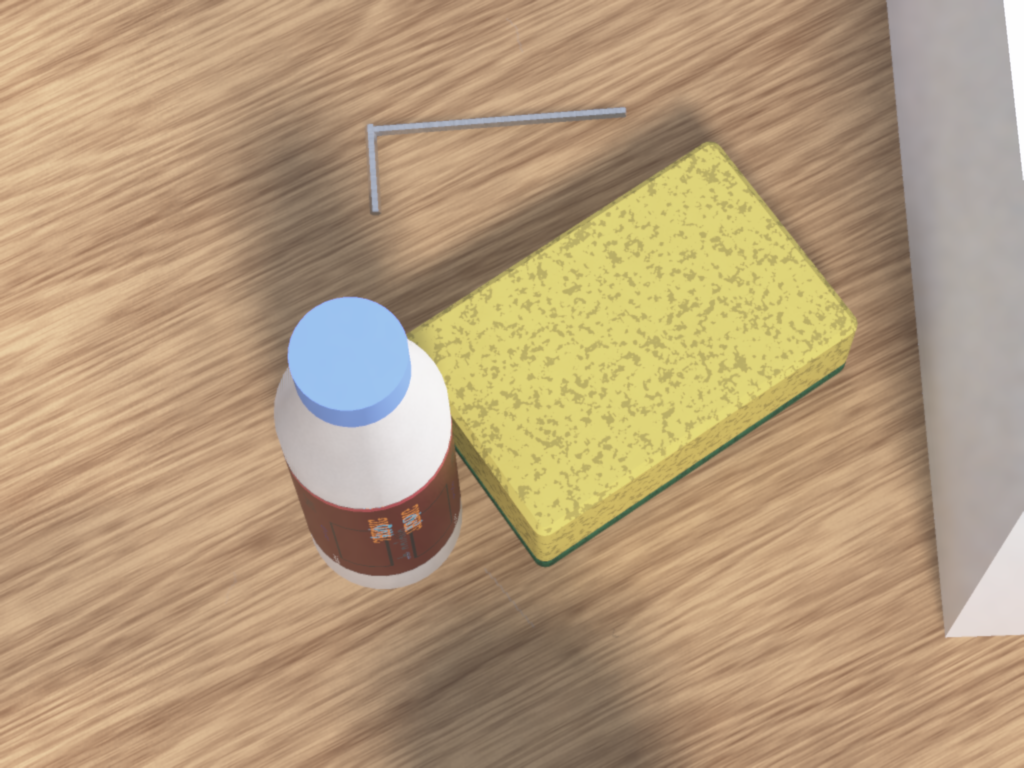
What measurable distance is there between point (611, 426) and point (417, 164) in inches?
4.82

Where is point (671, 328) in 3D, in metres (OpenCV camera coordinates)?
(0.047, -0.016, 0.721)

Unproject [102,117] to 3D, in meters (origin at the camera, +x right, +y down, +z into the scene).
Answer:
(-0.131, -0.085, 0.788)

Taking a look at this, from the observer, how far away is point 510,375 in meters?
0.717

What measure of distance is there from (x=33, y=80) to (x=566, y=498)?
232 mm

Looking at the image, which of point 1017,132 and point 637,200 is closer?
point 1017,132

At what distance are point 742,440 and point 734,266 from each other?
0.184 feet

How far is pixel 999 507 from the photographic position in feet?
2.084

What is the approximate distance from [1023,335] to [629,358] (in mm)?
151

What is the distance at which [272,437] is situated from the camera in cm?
75.1

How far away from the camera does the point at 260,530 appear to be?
741 mm

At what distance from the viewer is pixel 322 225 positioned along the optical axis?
77.5 cm

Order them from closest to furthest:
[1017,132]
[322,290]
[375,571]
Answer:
1. [1017,132]
2. [375,571]
3. [322,290]

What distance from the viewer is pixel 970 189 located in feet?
2.167

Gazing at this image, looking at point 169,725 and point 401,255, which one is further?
point 401,255

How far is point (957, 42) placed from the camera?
672 millimetres

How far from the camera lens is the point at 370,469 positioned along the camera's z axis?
635 mm
